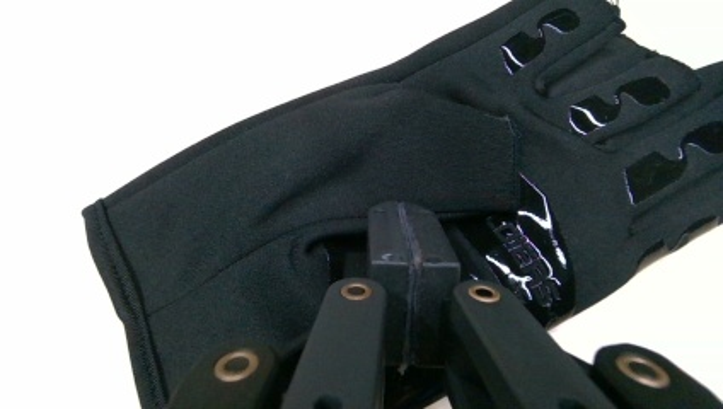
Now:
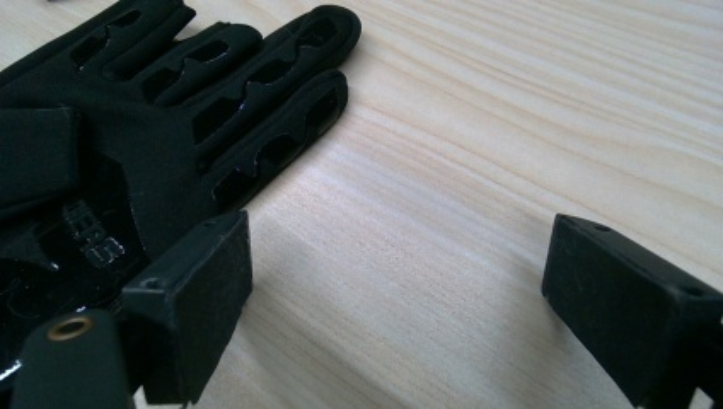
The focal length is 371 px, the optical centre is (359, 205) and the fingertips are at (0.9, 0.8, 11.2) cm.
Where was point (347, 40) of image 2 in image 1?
out of view
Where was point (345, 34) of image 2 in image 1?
out of view
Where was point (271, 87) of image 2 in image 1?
[717, 160]
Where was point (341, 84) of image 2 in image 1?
out of view
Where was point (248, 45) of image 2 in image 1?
[686, 94]
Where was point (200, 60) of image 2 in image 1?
[639, 99]
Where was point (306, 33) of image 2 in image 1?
out of view
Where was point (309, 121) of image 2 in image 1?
out of view
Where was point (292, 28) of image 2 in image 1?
[719, 77]
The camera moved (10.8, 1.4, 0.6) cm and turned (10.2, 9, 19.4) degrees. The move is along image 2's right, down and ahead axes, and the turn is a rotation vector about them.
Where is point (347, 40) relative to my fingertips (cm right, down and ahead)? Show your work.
Match in image 1: out of view, so can't triangulate
Depth ≈ 13.6 cm
Right of the camera = (x - centre x) · depth / focal length = (347 - 359) · 13.6 / 371 = -0.4 cm
Down from the camera = (y - centre y) · depth / focal length = (40 - 205) · 13.6 / 371 = -6.0 cm
Offset = (right, down, depth) - fingertips = (-0.4, -6.0, 13.6) - (0.9, 0.8, 11.2) = (-1.3, -6.8, 2.4) cm
Would closing now pinch that exact spot? no
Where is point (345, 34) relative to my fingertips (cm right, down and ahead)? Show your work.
Match in image 1: out of view, so can't triangulate
Depth ≈ 13.6 cm
Right of the camera = (x - centre x) · depth / focal length = (345 - 359) · 13.6 / 371 = -0.5 cm
Down from the camera = (y - centre y) · depth / focal length = (34 - 205) · 13.6 / 371 = -6.3 cm
Offset = (right, down, depth) - fingertips = (-0.5, -6.3, 13.6) - (0.9, 0.8, 11.2) = (-1.4, -7.1, 2.4) cm
Would closing now pinch that exact spot? no
